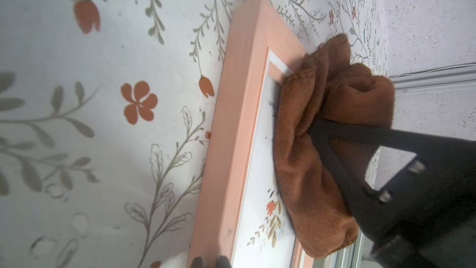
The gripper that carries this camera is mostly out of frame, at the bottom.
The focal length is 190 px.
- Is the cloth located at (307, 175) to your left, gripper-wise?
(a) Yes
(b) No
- (b)
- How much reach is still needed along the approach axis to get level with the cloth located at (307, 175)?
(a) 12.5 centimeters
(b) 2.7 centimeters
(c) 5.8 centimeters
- (c)
